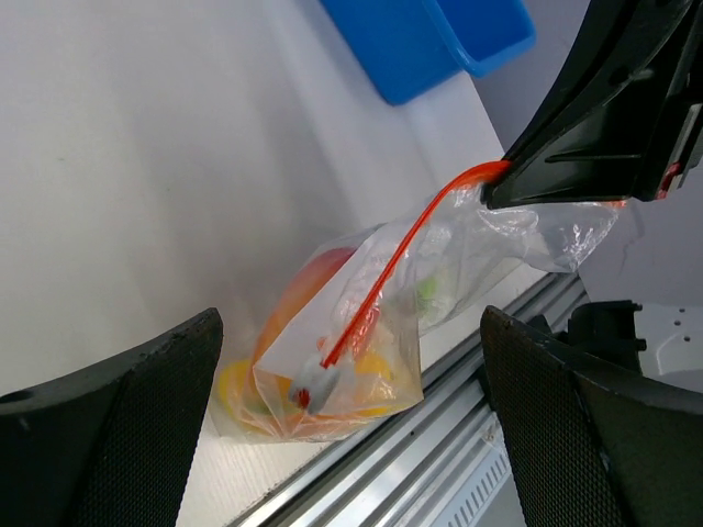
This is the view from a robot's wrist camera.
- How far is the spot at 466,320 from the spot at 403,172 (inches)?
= 7.7
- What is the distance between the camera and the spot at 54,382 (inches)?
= 3.4
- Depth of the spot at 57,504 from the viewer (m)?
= 0.070
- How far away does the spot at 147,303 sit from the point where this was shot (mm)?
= 292
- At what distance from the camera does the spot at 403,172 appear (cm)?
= 53.0
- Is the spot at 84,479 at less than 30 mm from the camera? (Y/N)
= N.
